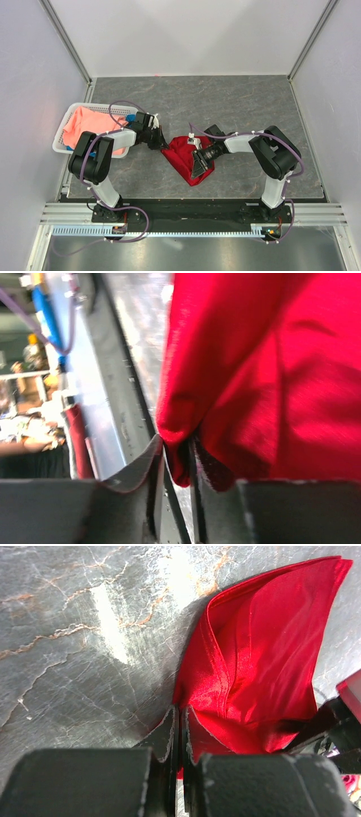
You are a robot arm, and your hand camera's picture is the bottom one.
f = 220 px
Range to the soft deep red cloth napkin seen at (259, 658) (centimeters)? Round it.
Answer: ~19 cm
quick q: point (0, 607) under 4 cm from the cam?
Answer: No
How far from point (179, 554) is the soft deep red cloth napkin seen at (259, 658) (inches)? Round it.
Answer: ~4 in
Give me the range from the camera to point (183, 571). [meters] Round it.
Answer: ~0.12 m
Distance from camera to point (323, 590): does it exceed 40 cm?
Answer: No
